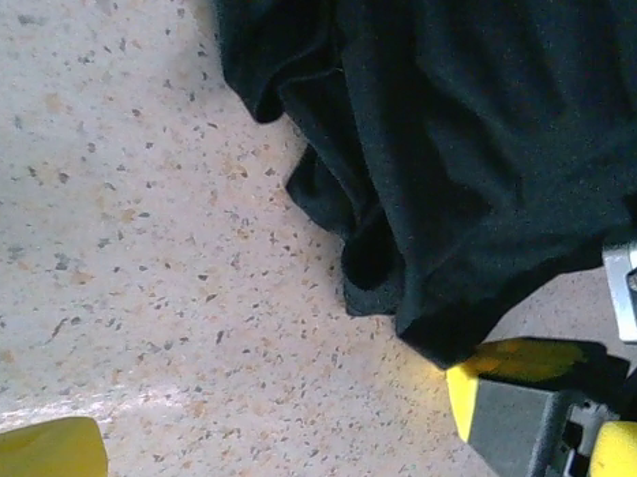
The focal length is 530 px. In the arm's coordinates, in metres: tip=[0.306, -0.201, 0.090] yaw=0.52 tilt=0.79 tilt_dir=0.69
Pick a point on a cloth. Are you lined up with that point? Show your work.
Cloth: at (443, 136)
Going straight down, the gripper lands at: (147, 305)
Gap right in the picture ≈ 0.086 m
Gap up in the picture ≈ 0.040 m
Picture right, in the arm's axes = (cos(yaw), sin(yaw)) = (cos(0.52), sin(0.52)) = (0.868, 0.497)
Picture up, in the arm's axes = (-sin(yaw), cos(yaw)) = (-0.497, 0.868)
Move = gap right * picture right + gap up * picture up = 0.086 * (0.868, 0.497) + 0.040 * (-0.497, 0.868) = (0.055, 0.077) m
Goal = tip + move = (0.306, -0.201) + (0.055, 0.077) = (0.361, -0.124) m
Length of the move = sqrt(0.055^2 + 0.077^2) = 0.095 m
Lined up (within 0.02 m)? 0.095 >= 0.02, so no
